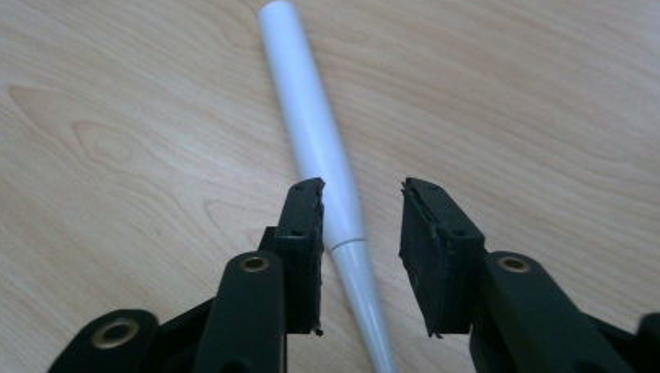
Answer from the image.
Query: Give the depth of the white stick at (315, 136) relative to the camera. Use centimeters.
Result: 17.1
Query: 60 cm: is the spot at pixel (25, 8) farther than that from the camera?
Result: No
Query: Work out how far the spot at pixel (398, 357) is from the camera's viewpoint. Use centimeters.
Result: 14.5
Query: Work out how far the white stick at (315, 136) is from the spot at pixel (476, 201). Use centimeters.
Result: 8.5
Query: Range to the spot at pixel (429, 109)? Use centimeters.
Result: 19.6
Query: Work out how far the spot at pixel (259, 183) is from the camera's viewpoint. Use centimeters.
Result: 18.2
